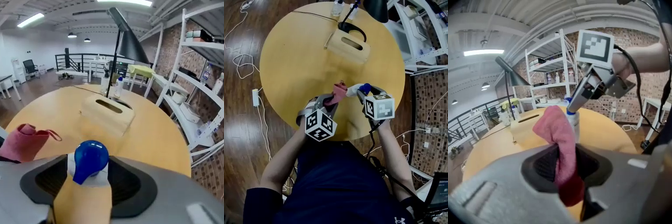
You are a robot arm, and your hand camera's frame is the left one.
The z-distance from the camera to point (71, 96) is 517mm.
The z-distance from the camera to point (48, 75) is 2923mm.
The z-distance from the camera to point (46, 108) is 373mm.
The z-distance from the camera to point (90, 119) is 369mm.
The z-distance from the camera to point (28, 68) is 2026mm.
